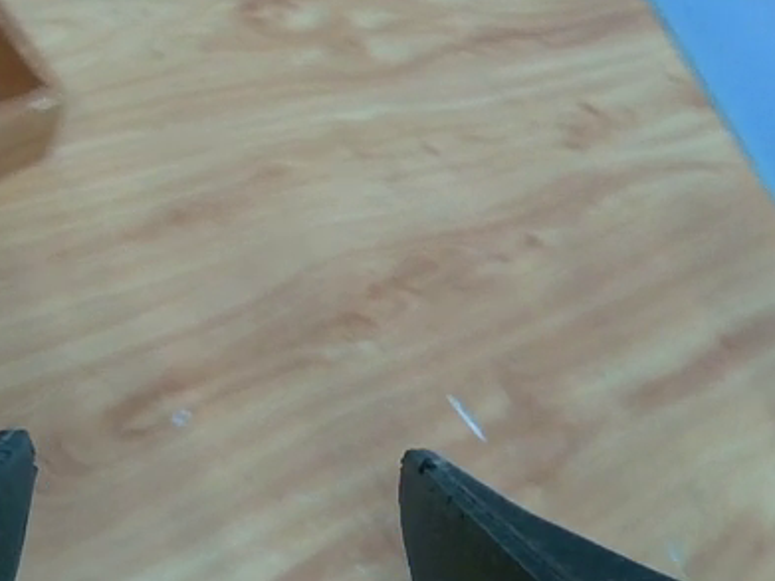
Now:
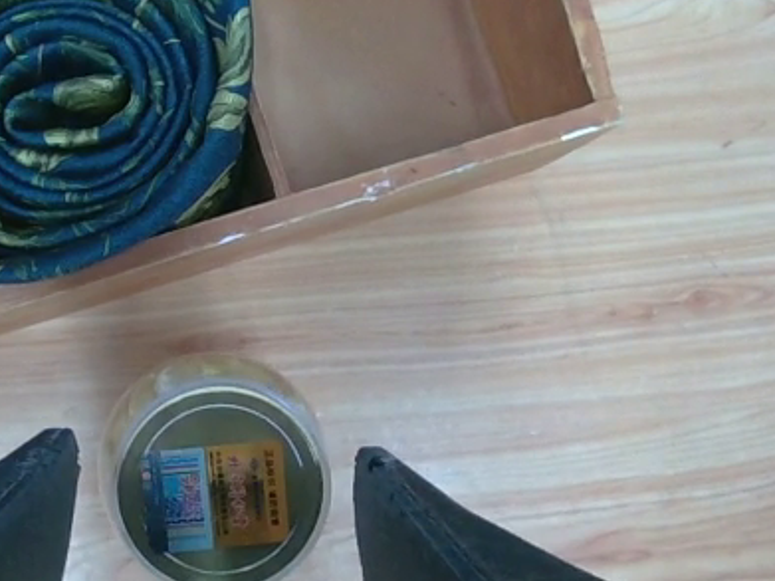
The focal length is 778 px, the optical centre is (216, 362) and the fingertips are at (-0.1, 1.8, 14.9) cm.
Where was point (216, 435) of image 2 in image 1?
out of view
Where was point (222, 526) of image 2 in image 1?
out of view
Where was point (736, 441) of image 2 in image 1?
[231, 293]
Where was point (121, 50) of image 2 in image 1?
out of view
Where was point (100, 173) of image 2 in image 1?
out of view
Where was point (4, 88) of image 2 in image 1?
out of view
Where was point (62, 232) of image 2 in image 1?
out of view
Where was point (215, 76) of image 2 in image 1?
out of view
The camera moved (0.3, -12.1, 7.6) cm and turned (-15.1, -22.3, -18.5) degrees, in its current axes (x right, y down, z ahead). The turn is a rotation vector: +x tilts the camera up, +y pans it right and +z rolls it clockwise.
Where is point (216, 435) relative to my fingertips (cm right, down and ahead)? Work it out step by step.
Match in image 1: out of view, so can't triangulate
Estimated depth ~ 13.6 cm
Right of the camera = (x - centre x) * depth / focal length = (216 - 216) * 13.6 / 778 = 0.0 cm
Down from the camera = (y - centre y) * depth / focal length = (435 - 362) * 13.6 / 778 = 1.3 cm
Offset = (right, down, depth) - fingertips = (0.0, 1.3, 13.6) - (-0.1, 1.8, 14.9) = (0.1, -0.5, -1.3) cm
Between the fingers? maybe
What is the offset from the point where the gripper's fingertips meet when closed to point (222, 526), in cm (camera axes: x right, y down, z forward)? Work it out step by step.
Match in image 1: out of view, so can't triangulate
Estimated depth ~ 13.6 cm
Right of the camera = (x - centre x) * depth / focal length = (222 - 216) * 13.6 / 778 = 0.1 cm
Down from the camera = (y - centre y) * depth / focal length = (526 - 362) * 13.6 / 778 = 2.9 cm
Offset = (right, down, depth) - fingertips = (0.1, 2.9, 13.6) - (-0.1, 1.8, 14.9) = (0.2, 1.1, -1.3) cm
Between the fingers? yes
